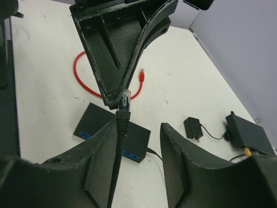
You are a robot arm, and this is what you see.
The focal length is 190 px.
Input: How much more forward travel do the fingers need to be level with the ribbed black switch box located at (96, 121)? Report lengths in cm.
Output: The ribbed black switch box located at (96, 121) is 12.0 cm ahead.
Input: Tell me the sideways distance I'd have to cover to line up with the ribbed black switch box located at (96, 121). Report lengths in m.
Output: Close to 0.082 m to the left.
